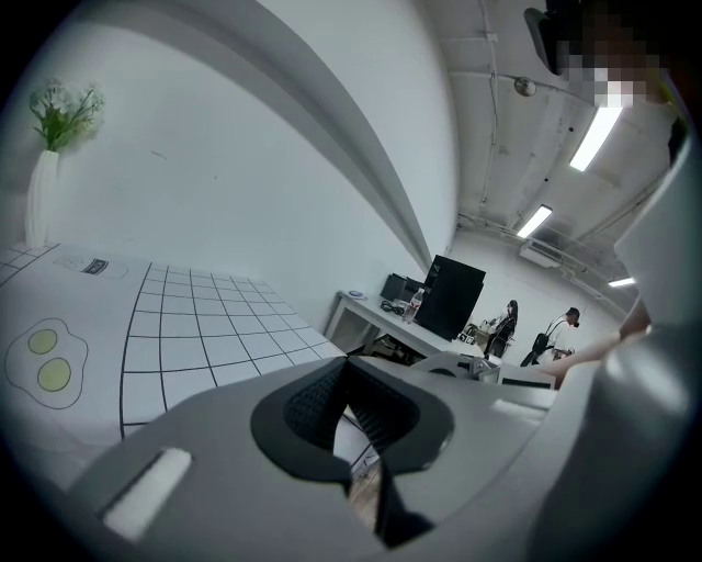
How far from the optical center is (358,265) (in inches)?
44.76

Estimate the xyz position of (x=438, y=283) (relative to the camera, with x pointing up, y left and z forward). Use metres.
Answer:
(-0.035, -0.603, 1.029)

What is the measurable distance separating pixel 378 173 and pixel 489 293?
467.5cm

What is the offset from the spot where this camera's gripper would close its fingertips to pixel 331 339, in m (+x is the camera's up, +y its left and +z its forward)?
(-0.426, 0.136, 1.133)

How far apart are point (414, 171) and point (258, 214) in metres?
0.978

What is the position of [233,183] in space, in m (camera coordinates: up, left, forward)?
(0.288, 0.349, 0.402)

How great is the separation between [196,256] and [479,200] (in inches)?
165.17

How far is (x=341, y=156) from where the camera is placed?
65.8cm

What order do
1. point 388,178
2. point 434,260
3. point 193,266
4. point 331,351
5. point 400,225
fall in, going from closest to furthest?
point 331,351, point 193,266, point 388,178, point 434,260, point 400,225

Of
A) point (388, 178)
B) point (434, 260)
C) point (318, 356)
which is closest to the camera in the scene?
point (318, 356)

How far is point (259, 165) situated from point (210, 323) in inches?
19.16

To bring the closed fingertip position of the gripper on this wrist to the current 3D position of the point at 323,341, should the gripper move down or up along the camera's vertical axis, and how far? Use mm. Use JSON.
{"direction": "down", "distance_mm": 102}

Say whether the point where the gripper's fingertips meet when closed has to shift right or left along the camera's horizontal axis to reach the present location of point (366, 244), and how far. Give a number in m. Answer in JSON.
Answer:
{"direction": "right", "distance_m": 0.120}

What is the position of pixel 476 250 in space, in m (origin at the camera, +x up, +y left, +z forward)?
(0.776, -3.591, 3.922)

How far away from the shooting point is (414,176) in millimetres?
953

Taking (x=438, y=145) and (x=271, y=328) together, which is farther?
(x=438, y=145)

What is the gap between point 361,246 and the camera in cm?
107.8

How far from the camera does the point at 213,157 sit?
1.061ft

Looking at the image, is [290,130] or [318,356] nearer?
[318,356]

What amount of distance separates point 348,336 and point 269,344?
4.119ft

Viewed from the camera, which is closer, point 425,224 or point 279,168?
point 279,168

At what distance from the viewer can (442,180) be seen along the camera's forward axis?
1531 mm

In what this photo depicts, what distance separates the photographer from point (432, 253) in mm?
2330

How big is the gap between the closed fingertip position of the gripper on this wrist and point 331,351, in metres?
0.279

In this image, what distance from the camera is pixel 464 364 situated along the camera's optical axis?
0.567ft

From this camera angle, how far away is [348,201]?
817 mm

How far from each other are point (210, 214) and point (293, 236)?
32.4 cm
